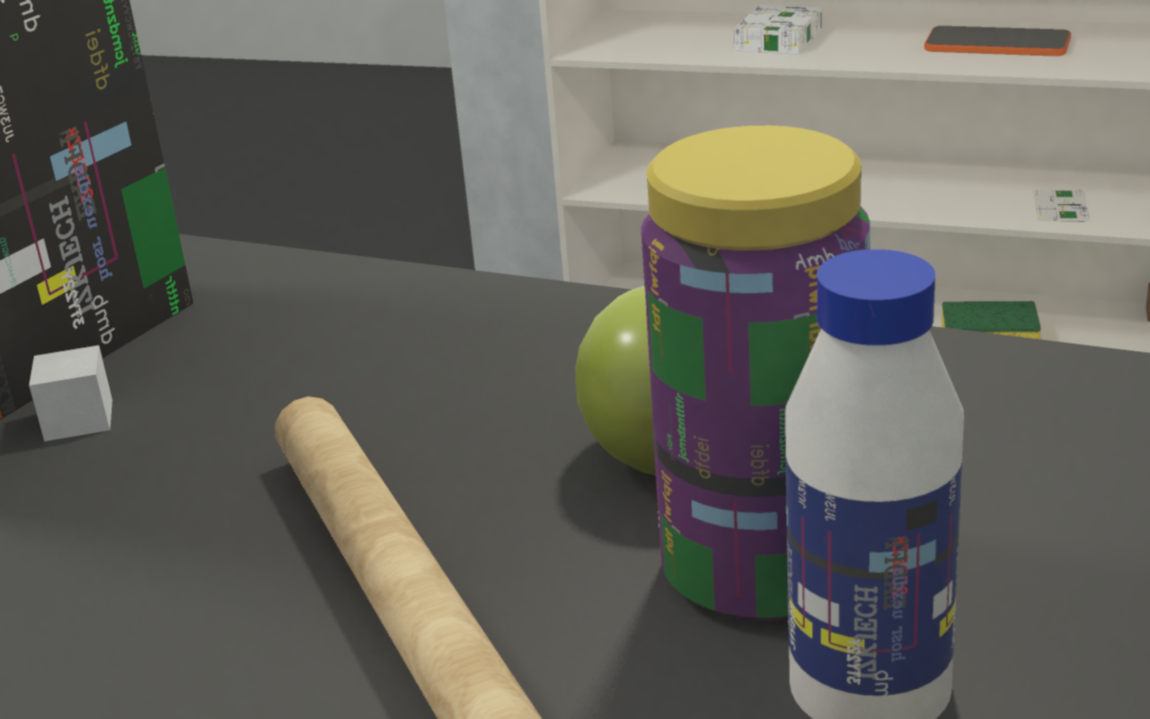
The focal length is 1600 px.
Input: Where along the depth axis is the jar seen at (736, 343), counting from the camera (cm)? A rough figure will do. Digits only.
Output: 45
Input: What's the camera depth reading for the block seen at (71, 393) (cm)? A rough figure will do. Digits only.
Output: 63
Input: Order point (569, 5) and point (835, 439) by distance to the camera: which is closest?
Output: point (835, 439)
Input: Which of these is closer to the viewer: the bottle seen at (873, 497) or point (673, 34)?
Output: bottle seen at (873, 497)
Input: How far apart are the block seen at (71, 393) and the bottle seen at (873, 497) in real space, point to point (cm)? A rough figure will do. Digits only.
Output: 35
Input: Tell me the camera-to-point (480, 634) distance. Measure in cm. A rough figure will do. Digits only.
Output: 48
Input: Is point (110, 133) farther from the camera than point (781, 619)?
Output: yes
